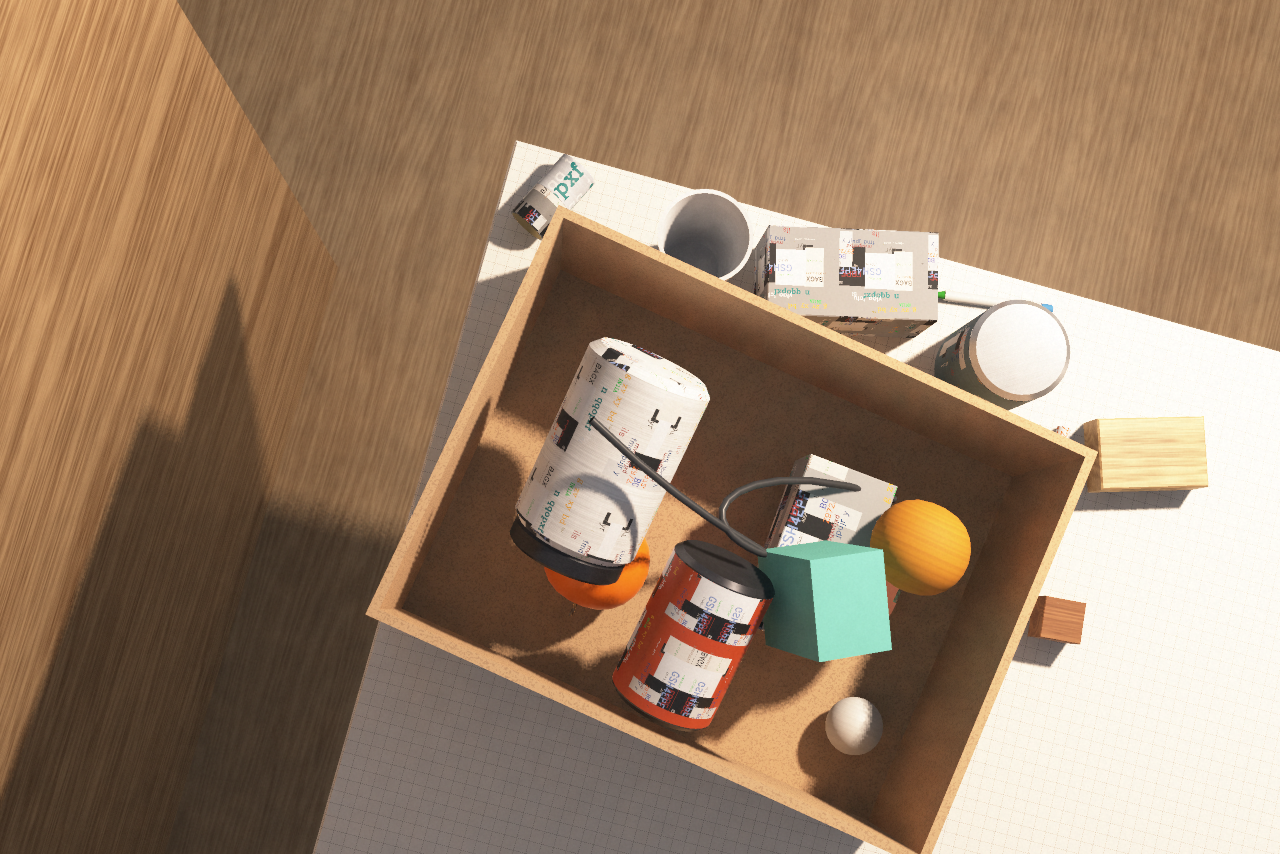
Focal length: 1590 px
Query: closer one? the cup at pixel column 707, row 232 / the spot at column 433, row 183
Answer in JSON.
Result: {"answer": "cup at pixel column 707, row 232"}
Query: How much distance separates the camera from the ball at pixel column 854, row 726 in m? Answer in JSON.
Result: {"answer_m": 1.16}
Query: Which object has the greater depth, the spot at column 658, row 157 or the cube at pixel column 1057, row 620? Answer in JSON.
Result: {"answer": "spot at column 658, row 157"}
Query: Give me the depth of the box at pixel column 851, row 278. In m, please. Answer in JSON.
Result: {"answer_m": 1.17}
Query: How far off is the spot at column 988, row 538 from whoever took this picture in m? Answer in JSON.
Result: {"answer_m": 1.22}
